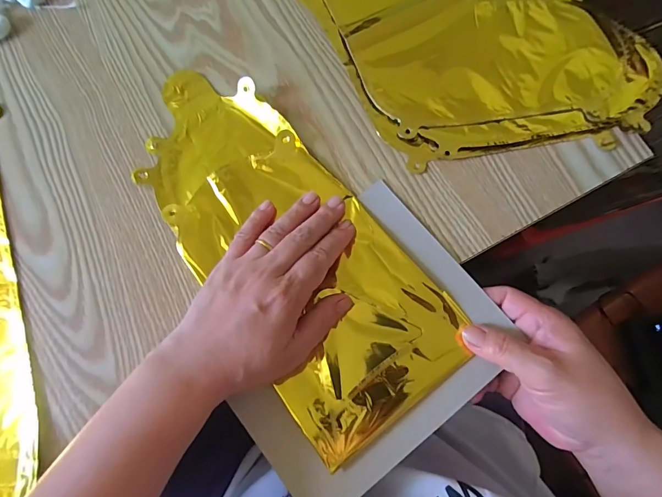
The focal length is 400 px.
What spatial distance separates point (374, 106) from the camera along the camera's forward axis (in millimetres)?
332

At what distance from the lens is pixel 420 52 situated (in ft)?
1.116

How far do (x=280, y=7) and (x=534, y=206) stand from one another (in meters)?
0.282

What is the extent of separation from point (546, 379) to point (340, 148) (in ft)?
0.723

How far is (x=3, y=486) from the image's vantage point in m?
0.268

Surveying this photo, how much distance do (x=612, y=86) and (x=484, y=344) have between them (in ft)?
0.808

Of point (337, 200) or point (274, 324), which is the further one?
point (337, 200)

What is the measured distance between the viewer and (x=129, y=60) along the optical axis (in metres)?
0.350

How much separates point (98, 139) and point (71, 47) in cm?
9.8

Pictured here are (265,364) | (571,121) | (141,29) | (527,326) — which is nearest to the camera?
(265,364)

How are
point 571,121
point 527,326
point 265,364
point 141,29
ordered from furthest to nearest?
point 141,29 > point 571,121 > point 527,326 > point 265,364

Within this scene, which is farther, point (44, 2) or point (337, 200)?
point (44, 2)

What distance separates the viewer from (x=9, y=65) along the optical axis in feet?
1.159

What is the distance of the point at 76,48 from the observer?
354 millimetres

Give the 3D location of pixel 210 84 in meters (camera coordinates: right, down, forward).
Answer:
(-0.104, -0.141, 0.342)

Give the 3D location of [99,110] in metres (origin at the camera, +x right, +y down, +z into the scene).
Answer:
(-0.198, -0.118, 0.340)

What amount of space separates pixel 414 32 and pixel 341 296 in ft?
0.784

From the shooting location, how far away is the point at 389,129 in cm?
32.7

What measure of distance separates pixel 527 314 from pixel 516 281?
904mm

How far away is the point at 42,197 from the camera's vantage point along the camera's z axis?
1.052ft

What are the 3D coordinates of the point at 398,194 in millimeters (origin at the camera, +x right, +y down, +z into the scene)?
(54, -43, 315)

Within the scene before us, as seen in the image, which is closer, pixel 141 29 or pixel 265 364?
pixel 265 364

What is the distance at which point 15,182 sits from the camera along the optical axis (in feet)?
1.066
